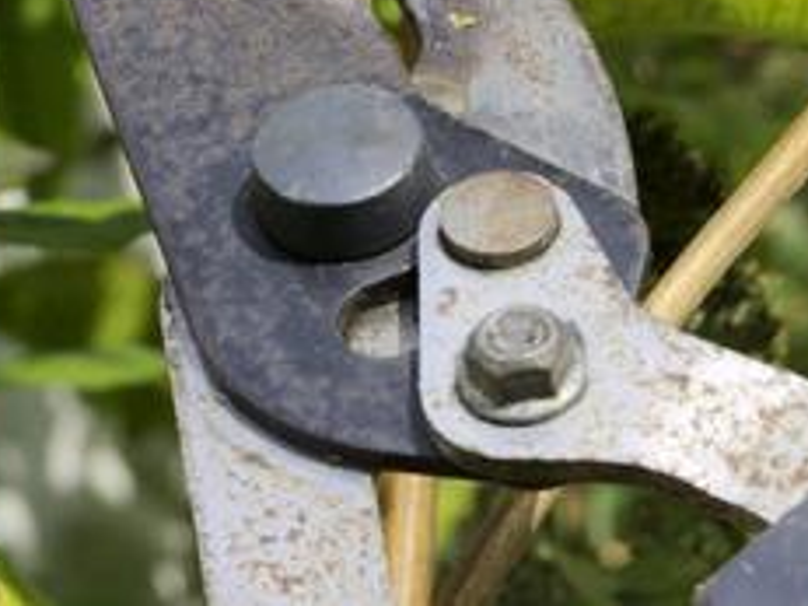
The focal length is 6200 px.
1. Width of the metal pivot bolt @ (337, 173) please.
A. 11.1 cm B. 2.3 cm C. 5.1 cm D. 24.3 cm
B.
